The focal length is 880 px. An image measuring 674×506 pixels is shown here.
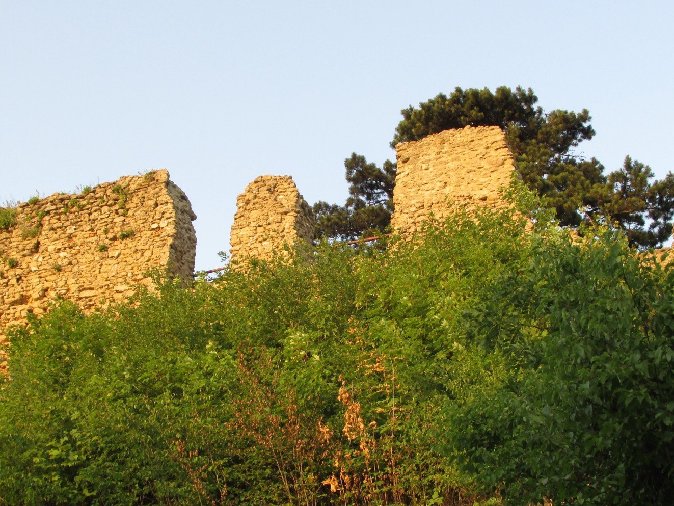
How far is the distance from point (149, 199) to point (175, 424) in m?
6.32

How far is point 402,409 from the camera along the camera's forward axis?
27.7 feet

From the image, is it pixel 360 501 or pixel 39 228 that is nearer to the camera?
pixel 360 501

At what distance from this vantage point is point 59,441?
29.7 ft

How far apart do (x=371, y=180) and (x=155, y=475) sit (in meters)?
18.3

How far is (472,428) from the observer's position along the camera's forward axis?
5985mm

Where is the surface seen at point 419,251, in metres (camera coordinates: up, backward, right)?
(0.01, -10.88, 1.01)

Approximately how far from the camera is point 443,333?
9.23 meters

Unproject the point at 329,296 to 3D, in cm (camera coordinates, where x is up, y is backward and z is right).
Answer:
(-53, -1057, -9)

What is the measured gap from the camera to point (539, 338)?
20.4 feet

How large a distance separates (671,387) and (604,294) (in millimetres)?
638

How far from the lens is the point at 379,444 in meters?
8.41

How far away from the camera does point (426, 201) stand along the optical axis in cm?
1361

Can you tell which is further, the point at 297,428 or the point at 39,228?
the point at 39,228

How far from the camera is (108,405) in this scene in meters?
9.05

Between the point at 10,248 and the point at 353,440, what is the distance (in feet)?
29.0

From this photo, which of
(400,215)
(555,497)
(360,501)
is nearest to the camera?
(555,497)

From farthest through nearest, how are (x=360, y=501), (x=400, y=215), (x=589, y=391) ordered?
(x=400, y=215)
(x=360, y=501)
(x=589, y=391)

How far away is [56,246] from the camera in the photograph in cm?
1461

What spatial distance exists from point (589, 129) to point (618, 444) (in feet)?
67.3

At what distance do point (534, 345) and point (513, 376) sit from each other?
2.16 feet

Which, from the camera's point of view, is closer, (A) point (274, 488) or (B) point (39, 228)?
(A) point (274, 488)

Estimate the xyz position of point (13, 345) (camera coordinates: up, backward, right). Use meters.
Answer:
(-1.34, -12.80, -4.71)
